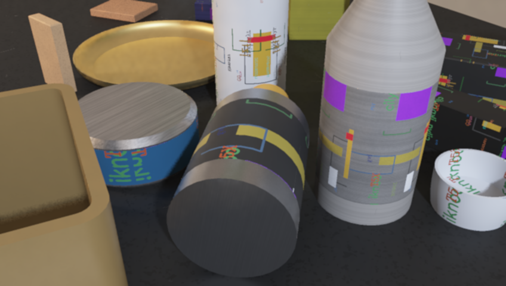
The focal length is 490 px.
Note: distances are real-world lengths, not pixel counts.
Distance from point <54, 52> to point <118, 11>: 0.194 m
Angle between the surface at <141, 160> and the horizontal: 90 degrees
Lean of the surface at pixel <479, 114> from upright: 88 degrees
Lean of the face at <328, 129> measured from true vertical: 0 degrees
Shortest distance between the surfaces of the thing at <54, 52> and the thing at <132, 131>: 0.071 m
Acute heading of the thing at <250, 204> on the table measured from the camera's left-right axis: 81 degrees
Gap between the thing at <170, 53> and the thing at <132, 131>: 0.028 m
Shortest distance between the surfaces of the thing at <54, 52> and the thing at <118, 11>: 0.153 m
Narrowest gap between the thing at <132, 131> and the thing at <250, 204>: 0.013 m
